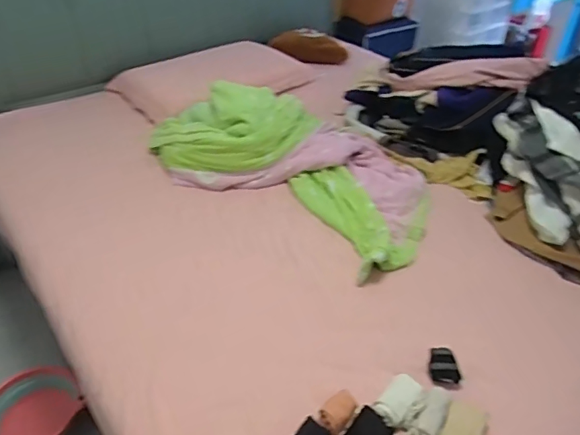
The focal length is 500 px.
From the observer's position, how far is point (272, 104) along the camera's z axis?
5.240ft

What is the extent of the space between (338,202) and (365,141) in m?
0.31

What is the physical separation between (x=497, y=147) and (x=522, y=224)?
0.932ft

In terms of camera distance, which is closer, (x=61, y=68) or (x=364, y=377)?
(x=364, y=377)

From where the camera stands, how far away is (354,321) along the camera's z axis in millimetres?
1132

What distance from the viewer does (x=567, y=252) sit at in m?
1.24

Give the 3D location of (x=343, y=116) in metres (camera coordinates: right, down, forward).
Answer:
(0.203, -0.386, 1.884)

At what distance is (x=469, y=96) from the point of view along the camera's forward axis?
65.70 inches

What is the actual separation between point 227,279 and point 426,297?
1.595 feet

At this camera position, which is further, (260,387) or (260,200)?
(260,200)

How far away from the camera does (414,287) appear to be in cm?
121.3

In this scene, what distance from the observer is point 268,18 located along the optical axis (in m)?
2.34

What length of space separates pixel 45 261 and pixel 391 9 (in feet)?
7.40

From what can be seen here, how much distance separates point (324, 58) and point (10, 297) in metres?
1.75

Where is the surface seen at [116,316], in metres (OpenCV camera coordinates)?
(-0.368, 0.211, 1.052)

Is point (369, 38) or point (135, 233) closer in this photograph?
point (135, 233)

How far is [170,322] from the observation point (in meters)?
1.06

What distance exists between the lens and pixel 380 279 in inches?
48.10

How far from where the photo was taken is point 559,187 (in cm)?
124.5

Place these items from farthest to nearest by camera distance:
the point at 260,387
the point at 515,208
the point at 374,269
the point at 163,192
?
1. the point at 163,192
2. the point at 515,208
3. the point at 374,269
4. the point at 260,387

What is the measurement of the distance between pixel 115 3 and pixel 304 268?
143.3 centimetres

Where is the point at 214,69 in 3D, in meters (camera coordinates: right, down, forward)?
(-0.321, -0.628, 2.107)

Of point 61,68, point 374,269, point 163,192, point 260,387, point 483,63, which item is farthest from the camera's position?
point 61,68
